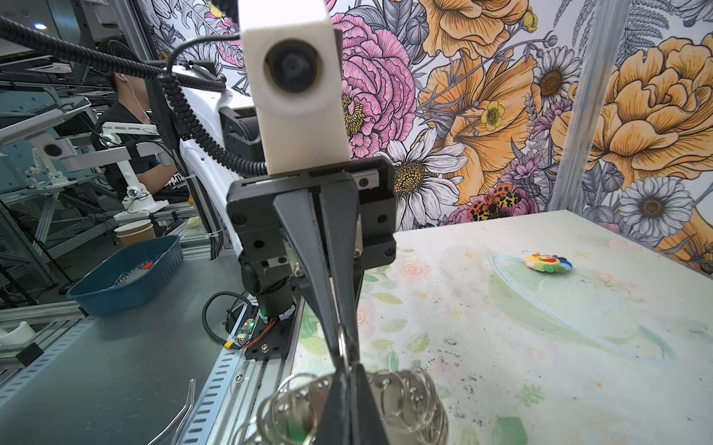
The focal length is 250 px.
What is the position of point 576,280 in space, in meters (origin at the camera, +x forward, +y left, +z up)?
(0.459, -0.420, -0.076)

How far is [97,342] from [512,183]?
1.041 m

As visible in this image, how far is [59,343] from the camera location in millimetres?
495

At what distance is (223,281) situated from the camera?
1.981 feet

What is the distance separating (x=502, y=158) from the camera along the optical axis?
0.687 metres

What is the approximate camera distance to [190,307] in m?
0.538

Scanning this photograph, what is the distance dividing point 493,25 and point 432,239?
0.473 m

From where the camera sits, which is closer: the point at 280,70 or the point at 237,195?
the point at 280,70

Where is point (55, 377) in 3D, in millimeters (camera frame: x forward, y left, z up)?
(423, 500, -225)

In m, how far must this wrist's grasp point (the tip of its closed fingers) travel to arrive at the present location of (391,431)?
0.101

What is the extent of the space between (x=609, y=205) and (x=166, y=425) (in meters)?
0.981

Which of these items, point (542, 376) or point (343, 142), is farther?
point (542, 376)

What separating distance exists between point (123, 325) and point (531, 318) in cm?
77.0

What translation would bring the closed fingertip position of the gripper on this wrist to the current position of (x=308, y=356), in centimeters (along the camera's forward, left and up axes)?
(29.8, 6.2, -12.7)

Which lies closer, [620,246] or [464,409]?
[464,409]

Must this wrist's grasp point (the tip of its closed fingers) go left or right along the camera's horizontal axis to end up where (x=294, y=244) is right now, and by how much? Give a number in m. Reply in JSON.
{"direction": "left", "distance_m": 0.025}

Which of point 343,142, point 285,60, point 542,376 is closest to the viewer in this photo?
point 285,60

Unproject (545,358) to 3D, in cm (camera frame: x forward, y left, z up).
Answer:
(34.1, -26.9, -15.6)

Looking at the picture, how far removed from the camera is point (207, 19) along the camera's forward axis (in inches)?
21.36

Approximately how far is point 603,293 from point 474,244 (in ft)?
0.758

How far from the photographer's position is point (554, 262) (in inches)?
18.69

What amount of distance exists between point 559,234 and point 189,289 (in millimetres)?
889

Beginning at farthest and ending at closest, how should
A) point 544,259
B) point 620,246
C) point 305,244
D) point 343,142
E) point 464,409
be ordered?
point 620,246 → point 544,259 → point 464,409 → point 343,142 → point 305,244

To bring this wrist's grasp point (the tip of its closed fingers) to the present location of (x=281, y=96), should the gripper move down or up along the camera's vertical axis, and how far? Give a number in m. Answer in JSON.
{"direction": "up", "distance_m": 0.104}

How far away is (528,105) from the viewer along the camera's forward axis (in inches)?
24.91

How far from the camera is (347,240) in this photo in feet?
0.392

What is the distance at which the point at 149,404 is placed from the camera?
359mm
